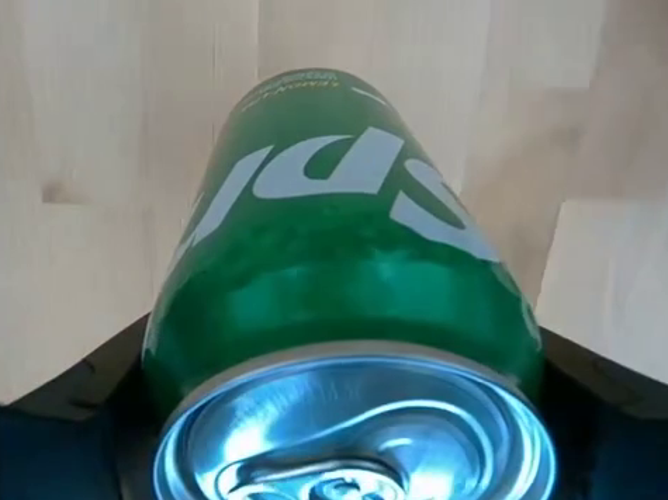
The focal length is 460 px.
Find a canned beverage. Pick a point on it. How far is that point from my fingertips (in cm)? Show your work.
Where the fingertips would meet: pixel (318, 330), depth: about 10.9 cm
Canned beverage: pixel (345, 353), depth: about 5.6 cm
Forward = object depth - fingertip depth = 5.6 - 10.9 = -5.3 cm
Right of the fingertips: about -0.2 cm
Down from the fingertips: about -0.6 cm
Total distance = sqrt(forward^2 + right^2 + down^2) = sqrt((-5.3)^2 + (-0.2)^2 + (-0.6)^2) = 5.3 cm
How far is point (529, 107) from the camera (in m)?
0.196
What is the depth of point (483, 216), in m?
0.212
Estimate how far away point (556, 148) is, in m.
0.202
